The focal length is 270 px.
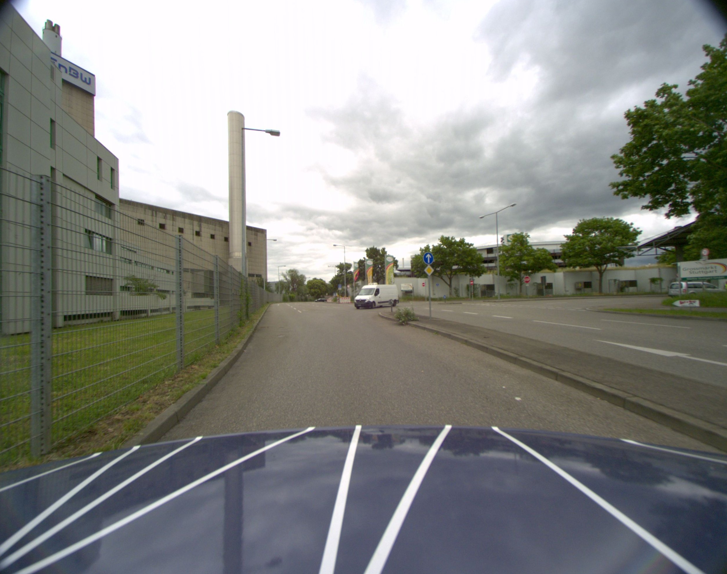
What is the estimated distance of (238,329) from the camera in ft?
34.2

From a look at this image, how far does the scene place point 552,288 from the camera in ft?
154

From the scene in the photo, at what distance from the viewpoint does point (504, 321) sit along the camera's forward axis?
13.5 metres

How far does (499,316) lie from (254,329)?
44.6 feet

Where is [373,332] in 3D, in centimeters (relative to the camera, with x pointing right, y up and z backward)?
(41, -192, -1116)

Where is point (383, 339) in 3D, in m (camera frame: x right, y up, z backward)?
(0.68, -1.85, -9.41)

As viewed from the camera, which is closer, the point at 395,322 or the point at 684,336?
the point at 684,336

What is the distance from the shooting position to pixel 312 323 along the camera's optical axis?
49.9ft

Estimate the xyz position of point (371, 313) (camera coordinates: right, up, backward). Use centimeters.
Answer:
(57, -218, -2146)

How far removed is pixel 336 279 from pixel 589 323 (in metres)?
54.8

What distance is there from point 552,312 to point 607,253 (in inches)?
1415

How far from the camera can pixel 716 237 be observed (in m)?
19.8

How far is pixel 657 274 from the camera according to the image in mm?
44558

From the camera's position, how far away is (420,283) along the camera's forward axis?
51.7 metres

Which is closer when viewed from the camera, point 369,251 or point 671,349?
point 671,349

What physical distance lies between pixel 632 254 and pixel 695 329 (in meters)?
37.2

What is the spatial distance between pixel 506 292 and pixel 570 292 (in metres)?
10.8

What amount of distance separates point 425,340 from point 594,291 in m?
55.6

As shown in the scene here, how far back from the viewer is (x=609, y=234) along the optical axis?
43.5 meters

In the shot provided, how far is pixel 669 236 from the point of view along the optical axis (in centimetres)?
3220

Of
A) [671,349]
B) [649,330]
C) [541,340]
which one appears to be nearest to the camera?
[671,349]

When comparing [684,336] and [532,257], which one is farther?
[532,257]

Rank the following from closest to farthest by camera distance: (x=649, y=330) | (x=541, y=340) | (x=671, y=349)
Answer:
(x=671, y=349)
(x=541, y=340)
(x=649, y=330)
